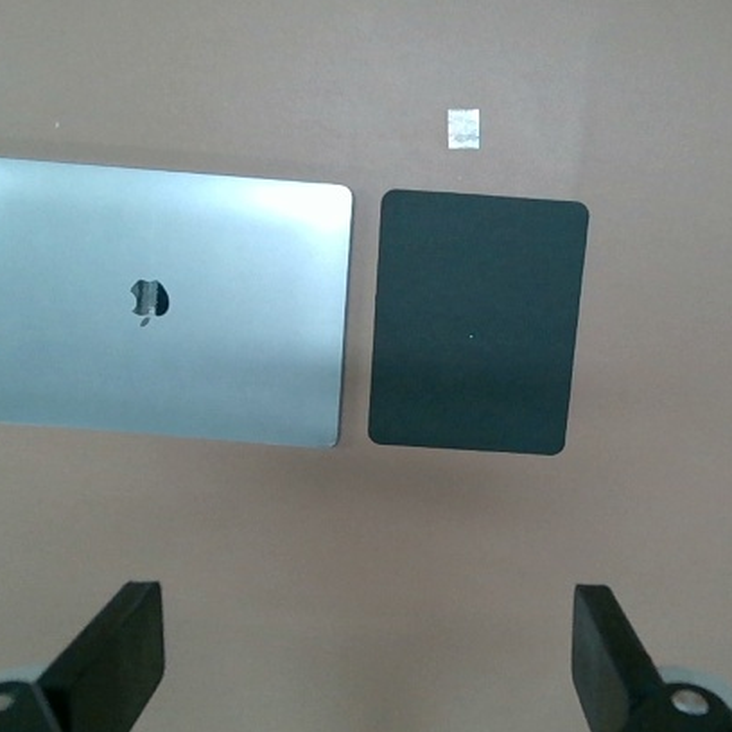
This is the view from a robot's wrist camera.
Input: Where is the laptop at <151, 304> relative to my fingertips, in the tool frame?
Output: left: 19.6 centimeters / up: 5.5 centimeters / forward: 38.8 centimeters
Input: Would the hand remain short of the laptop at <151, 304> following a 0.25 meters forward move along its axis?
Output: yes
